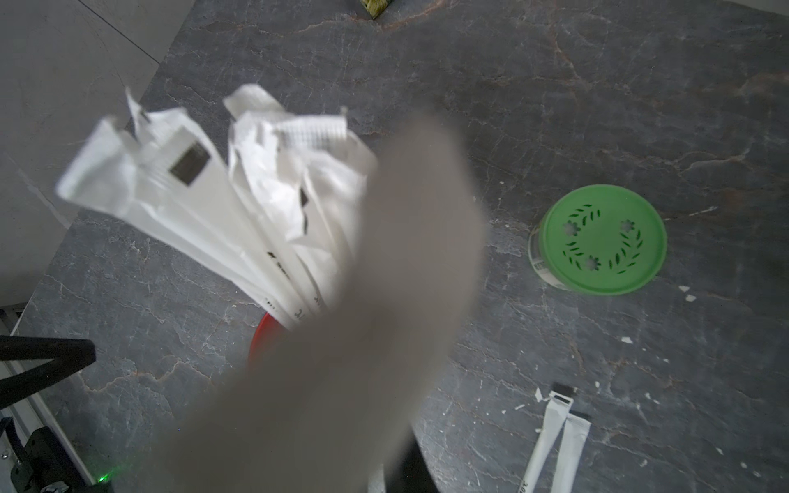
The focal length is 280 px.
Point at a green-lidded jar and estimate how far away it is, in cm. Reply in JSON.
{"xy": [598, 242], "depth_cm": 17.8}
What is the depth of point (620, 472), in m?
0.20
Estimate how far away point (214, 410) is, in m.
0.07
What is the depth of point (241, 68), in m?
0.34
